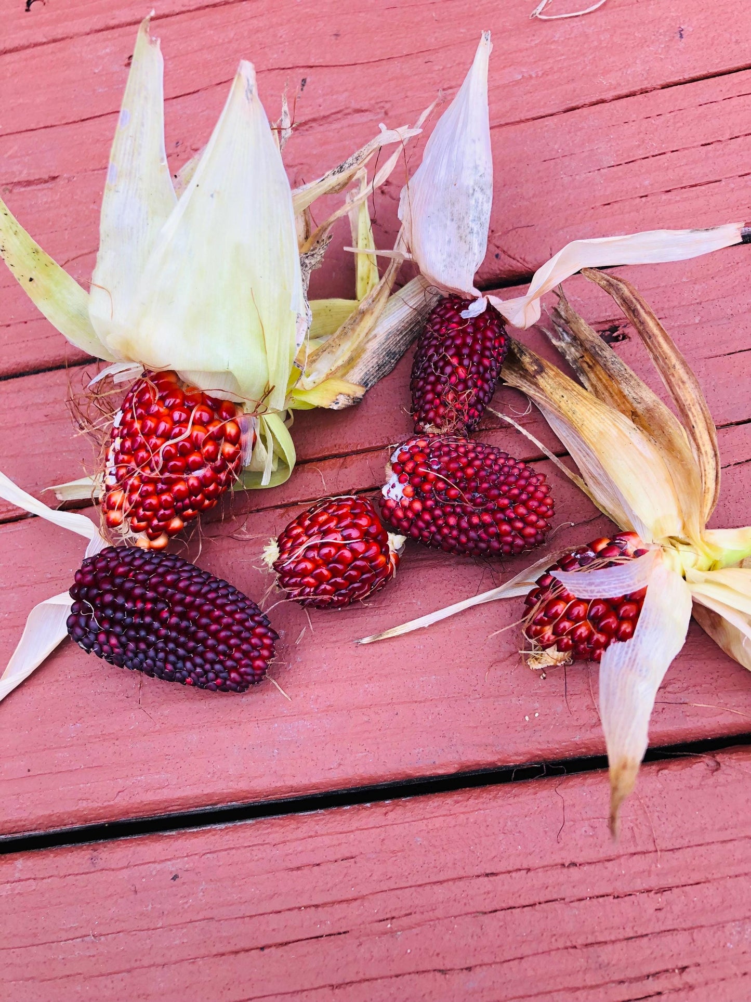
How far from the camera would you say the pale yellow husk leaf at pixel [225, 268] is? Answer: 28.1 cm
hmm, the pale yellow husk leaf at pixel [225, 268] or the dark maroon corn cob at pixel [169, 620], which one is actually larger Answer: the pale yellow husk leaf
Let's figure out how wide the pale yellow husk leaf at pixel [225, 268] is. Answer: 4.3 cm
Tell me if the corn husk at pixel [452, 187] would slide into a 4 cm opening without touching the sides. (yes/no) Answer: yes
For my lab report, what is the width of the dark maroon corn cob at pixel [169, 620]? Answer: 3.5 cm
Ignore everything else; how wide is the papery husk at pixel [131, 194]? Answer: 2.1 cm
distance from the corn husk at pixel [452, 187] to the dark maroon corn cob at pixel [169, 620]? Answer: 15.7 cm
